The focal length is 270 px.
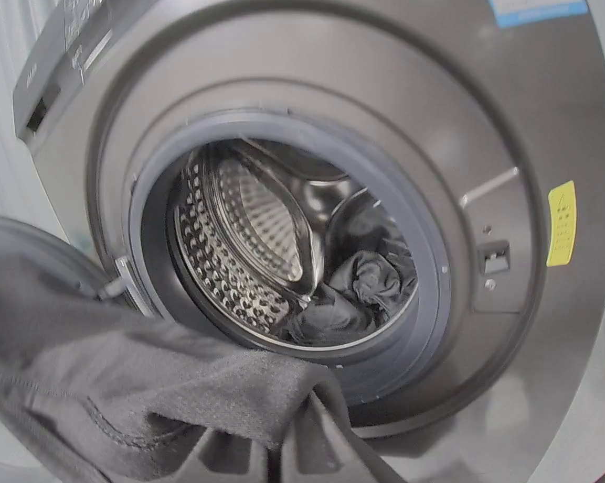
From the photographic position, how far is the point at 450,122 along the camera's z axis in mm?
141

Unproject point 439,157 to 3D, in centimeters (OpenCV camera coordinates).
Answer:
(8.4, -5.0, 15.4)

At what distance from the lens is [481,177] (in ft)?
0.49

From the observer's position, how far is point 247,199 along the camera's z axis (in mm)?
533

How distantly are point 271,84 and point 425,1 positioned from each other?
0.11 metres

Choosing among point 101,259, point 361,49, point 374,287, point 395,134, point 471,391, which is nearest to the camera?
point 361,49

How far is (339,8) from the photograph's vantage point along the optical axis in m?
0.12

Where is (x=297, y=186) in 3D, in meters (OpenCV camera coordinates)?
(-0.008, -0.099, 0.481)

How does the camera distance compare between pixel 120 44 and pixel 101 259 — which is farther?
pixel 101 259

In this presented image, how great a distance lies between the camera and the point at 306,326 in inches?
15.26

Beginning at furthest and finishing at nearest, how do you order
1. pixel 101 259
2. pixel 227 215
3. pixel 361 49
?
pixel 227 215
pixel 101 259
pixel 361 49

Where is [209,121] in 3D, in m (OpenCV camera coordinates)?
(-0.067, -0.088, 0.179)

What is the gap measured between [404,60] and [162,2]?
0.563 feet

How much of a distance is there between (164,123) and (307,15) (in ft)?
0.46

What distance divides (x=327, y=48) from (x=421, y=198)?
10.8 cm

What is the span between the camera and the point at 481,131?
0.14m

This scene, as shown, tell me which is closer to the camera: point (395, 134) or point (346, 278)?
point (395, 134)

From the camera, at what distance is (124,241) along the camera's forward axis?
0.28 meters

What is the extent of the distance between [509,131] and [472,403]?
24.6 cm

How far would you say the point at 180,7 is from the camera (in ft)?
0.45

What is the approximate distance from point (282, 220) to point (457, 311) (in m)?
0.38

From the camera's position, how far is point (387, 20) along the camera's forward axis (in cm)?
12.0

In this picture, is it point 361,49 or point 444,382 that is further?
point 444,382
